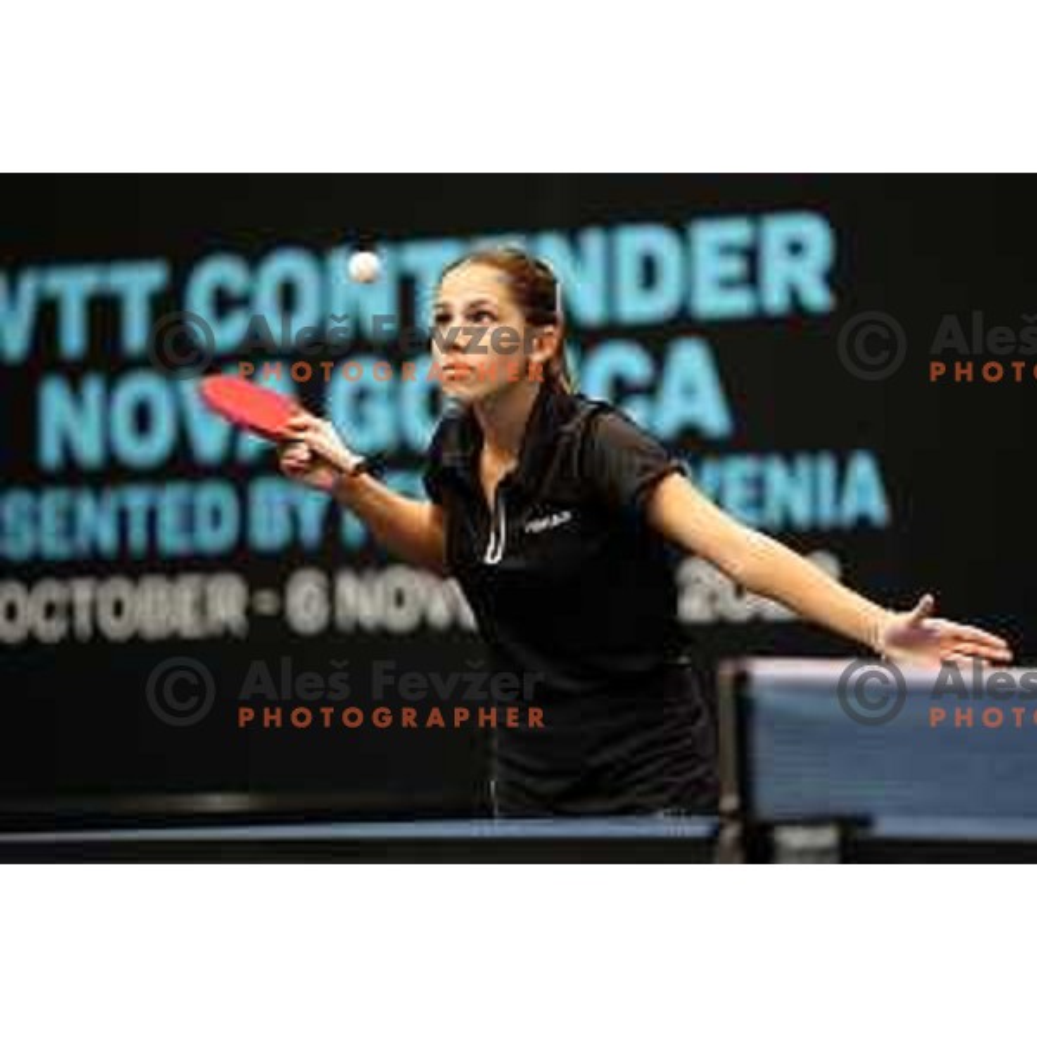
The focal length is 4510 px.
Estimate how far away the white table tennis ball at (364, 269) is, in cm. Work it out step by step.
Edges: (347, 268), (382, 268)
Real span ≈ 8.2 cm
Span in the image = 382 - 347 = 35 px
Depth = focal length * real span / span in the image = 4510 * 8.2 / 35 = 1056.6 cm
